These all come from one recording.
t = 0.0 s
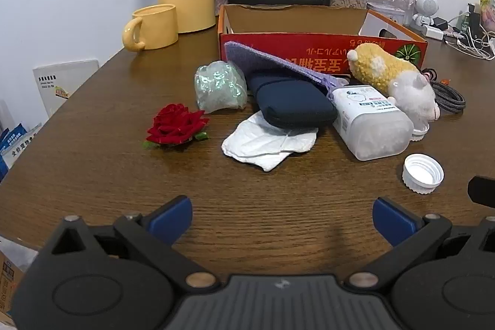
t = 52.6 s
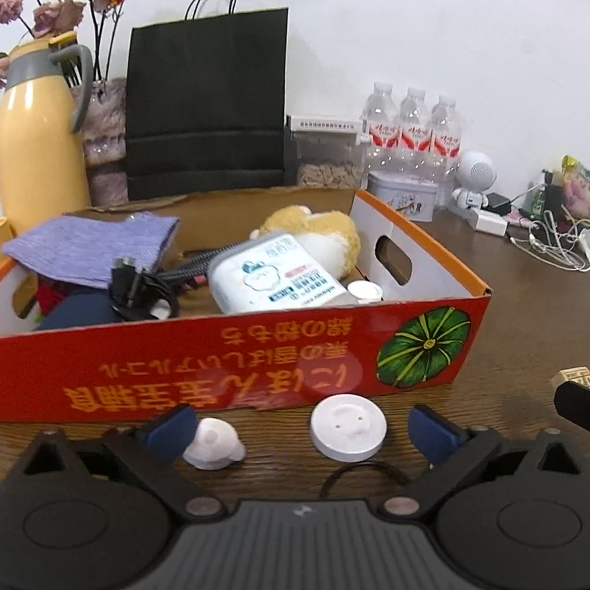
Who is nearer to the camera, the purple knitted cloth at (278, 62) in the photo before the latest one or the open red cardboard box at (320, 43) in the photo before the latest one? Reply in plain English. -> Should be the purple knitted cloth.
